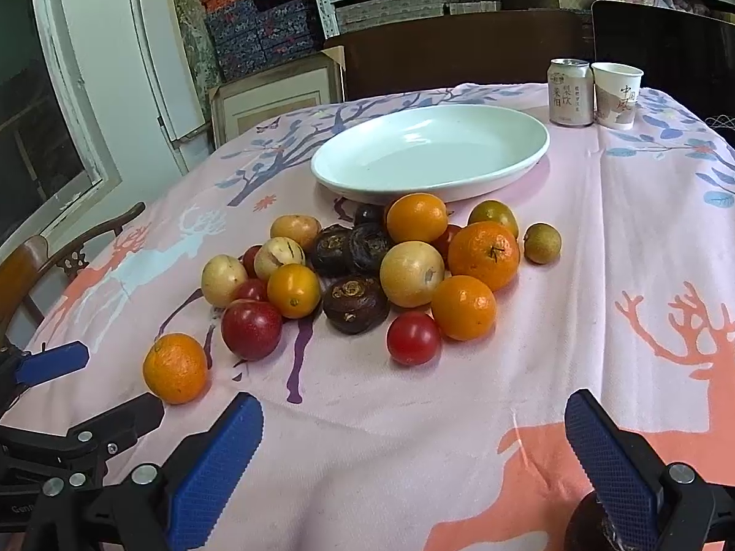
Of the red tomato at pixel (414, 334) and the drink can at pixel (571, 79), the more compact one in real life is the red tomato.
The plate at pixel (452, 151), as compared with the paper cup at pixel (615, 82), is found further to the left in the image.
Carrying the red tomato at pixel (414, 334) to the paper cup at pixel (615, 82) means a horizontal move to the right in the frame.
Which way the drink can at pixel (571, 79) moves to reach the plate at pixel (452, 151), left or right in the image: left.
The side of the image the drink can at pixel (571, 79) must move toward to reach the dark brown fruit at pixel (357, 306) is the left.
